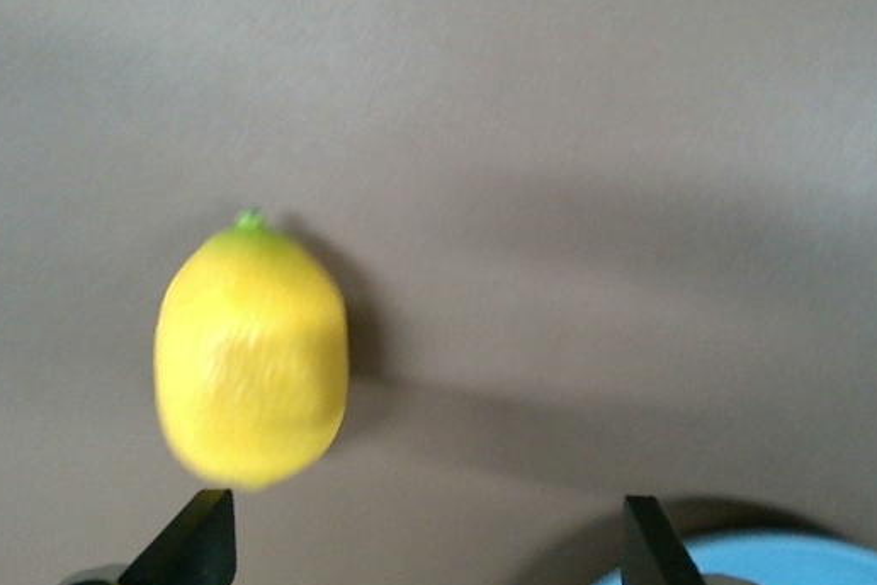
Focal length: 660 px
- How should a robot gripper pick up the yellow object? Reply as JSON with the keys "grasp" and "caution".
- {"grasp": "Close the fingers around the middle of its rounded sides.", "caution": "Grip gently but firmly, since its curved shape could roll or slip."}
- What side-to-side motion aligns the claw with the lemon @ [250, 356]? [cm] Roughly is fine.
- left by 5 cm
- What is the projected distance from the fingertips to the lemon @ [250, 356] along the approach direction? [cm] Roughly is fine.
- roughly 3 cm
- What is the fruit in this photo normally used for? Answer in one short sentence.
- A lemon is normally used to add sour flavour to food and drinks.
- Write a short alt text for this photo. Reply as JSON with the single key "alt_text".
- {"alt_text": "A yellow lemon with a green tip on a plain grey-brown surface, with dark gripper fingertips at the bottom edge and part of a round blue object in the lower right corner."}
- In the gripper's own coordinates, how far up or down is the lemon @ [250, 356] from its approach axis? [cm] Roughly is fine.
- up by 4 cm
